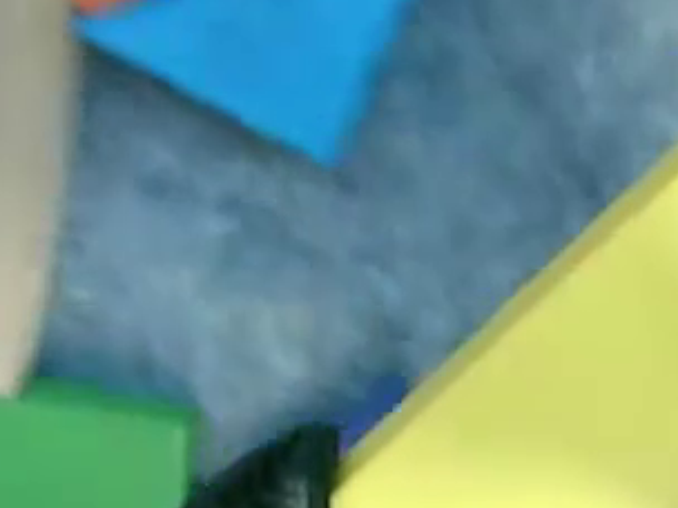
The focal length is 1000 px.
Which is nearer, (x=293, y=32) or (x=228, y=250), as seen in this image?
(x=293, y=32)

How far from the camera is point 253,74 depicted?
0.413 ft

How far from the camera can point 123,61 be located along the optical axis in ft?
0.451

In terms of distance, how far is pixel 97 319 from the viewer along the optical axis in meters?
0.151

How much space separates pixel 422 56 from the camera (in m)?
0.131

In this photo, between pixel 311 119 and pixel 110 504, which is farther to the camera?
pixel 110 504

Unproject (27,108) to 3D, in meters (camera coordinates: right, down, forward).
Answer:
(-0.038, -0.018, 0.132)

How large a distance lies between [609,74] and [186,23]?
5.4 centimetres

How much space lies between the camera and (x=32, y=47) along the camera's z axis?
0.423ft

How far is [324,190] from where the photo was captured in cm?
14.0

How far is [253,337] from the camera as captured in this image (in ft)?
0.488

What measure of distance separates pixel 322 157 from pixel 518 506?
50 mm

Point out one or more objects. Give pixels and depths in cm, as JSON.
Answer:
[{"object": "yellow triangle", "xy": [601, 406], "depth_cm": 10.3}]

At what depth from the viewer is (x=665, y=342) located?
100 mm

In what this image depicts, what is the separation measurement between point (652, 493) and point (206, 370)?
0.071m

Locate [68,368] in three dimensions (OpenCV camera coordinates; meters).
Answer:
(-0.039, 0.017, 0.154)

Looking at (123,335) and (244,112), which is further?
(123,335)
